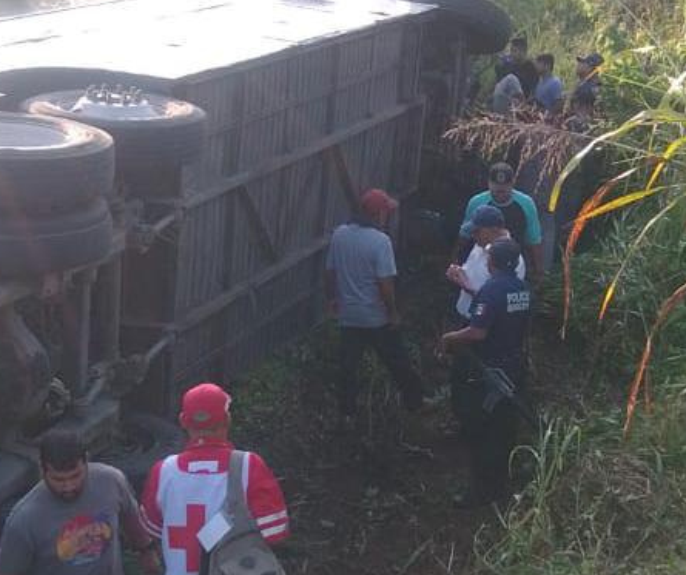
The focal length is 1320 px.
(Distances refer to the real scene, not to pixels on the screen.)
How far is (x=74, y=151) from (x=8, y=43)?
274 cm

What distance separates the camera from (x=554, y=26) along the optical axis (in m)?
14.7

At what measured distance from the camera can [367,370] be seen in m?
8.42

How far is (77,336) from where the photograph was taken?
588 centimetres

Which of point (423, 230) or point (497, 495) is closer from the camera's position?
point (497, 495)

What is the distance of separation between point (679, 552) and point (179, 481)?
100 inches

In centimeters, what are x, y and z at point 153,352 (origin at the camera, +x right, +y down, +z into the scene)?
(-96, 33, 670)

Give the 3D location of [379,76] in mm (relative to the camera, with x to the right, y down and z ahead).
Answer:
(278, -1586, 9877)

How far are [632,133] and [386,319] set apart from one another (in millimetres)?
2995

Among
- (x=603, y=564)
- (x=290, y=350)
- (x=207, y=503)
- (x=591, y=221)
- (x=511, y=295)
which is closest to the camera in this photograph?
(x=207, y=503)

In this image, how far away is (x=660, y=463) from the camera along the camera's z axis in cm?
650

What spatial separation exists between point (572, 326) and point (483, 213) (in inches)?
72.8

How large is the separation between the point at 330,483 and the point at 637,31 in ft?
23.6

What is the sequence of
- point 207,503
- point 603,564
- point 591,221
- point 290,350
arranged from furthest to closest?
point 591,221 > point 290,350 > point 603,564 > point 207,503

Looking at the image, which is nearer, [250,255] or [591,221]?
[250,255]

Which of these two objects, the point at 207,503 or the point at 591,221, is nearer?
the point at 207,503

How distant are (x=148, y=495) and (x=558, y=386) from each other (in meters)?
4.30

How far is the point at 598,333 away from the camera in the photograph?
8.50 metres

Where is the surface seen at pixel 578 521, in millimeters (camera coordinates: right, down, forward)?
(1098, 1089, 6234)

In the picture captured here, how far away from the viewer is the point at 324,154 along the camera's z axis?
29.4ft

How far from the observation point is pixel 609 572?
18.5 ft

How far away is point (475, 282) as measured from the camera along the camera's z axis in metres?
7.53

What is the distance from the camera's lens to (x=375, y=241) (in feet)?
25.5
